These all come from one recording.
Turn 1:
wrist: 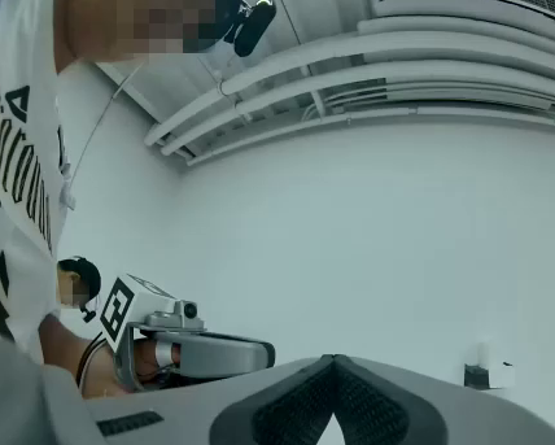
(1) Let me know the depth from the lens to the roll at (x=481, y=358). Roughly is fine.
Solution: approximately 0.37 m
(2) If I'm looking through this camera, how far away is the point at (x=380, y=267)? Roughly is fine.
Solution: approximately 0.76 m
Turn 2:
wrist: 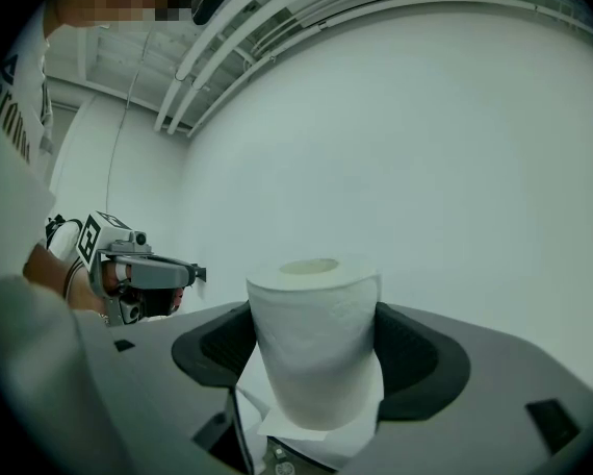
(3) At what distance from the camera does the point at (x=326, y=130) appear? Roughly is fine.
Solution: approximately 0.50 m
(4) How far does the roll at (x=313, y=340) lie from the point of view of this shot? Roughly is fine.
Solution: approximately 0.08 m
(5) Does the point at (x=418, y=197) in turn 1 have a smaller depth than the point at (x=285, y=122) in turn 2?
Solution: no
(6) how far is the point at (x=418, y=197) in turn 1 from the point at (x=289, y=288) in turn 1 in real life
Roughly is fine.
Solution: approximately 0.80 m
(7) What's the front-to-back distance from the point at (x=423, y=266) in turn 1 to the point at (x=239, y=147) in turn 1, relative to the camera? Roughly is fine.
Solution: approximately 1.12 m
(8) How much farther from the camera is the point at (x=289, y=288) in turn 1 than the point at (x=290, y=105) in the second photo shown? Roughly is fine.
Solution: 0.31 m
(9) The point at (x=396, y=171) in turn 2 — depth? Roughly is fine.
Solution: approximately 0.36 m
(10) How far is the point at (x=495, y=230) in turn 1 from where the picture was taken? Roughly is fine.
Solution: approximately 0.55 m
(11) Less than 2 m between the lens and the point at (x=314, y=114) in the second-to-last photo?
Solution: yes
